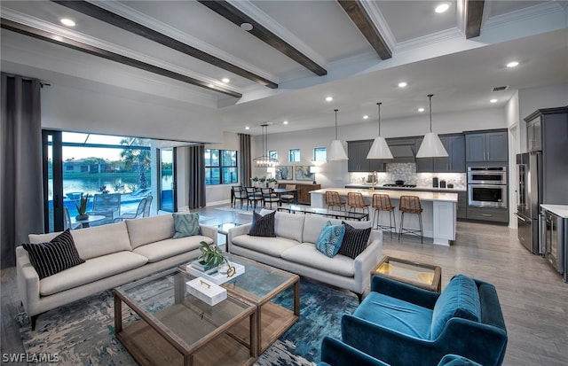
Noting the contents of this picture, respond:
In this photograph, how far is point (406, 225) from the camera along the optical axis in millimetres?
5777

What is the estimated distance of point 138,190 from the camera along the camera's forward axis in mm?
8336

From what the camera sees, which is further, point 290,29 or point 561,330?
point 290,29

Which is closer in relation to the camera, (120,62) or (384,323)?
(384,323)

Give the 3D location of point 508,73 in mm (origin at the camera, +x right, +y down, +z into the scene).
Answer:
(3608, -1772, 4113)

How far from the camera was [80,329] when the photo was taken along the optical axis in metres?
2.47

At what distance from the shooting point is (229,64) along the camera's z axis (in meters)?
4.10

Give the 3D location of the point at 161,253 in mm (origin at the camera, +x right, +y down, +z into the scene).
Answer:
(-1669, 964, 3469)

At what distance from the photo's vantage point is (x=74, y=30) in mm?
3262

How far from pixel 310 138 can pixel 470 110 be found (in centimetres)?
536

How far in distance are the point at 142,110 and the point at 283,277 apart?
4.74 metres

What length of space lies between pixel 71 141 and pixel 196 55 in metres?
4.44

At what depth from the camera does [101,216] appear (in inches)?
197

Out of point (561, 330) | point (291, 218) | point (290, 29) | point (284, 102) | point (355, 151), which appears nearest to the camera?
point (561, 330)

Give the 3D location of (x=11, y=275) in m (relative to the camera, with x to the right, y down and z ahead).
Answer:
(-3.91, 1.33, 3.67)

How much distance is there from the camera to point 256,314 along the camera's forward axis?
2.11 m

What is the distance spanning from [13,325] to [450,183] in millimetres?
9129

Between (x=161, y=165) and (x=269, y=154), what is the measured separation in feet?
15.5

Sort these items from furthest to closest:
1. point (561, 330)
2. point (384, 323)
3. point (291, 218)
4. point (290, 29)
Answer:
point (291, 218), point (290, 29), point (561, 330), point (384, 323)

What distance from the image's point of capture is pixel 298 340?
2.28m

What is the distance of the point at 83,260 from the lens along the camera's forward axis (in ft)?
10.1

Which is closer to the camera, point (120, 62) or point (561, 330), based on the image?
point (561, 330)

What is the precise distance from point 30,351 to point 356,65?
5.10m
